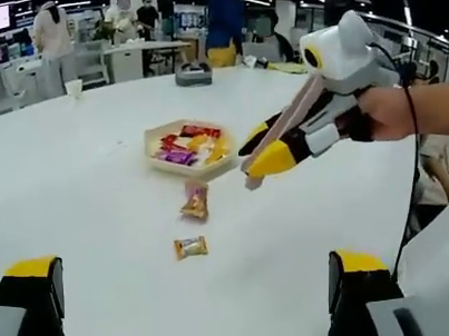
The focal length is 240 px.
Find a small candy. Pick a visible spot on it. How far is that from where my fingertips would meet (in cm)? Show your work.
Where the fingertips would meet: at (186, 238), depth ~ 12.4 cm
Small candy: at (193, 246), depth ~ 29.5 cm
Ahead = object depth - fingertip depth = 29.5 - 12.4 = 17.1 cm
Right of the fingertips ~ 0.5 cm
Down from the fingertips ~ 8.1 cm
Total distance = sqrt(ahead**2 + right**2 + down**2) = sqrt(17.1**2 + 0.5**2 + 8.1**2) = 18.9 cm
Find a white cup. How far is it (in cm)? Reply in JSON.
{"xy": [75, 88], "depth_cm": 81.3}
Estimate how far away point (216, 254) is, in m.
0.288
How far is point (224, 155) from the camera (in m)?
0.477
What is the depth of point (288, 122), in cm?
23.5
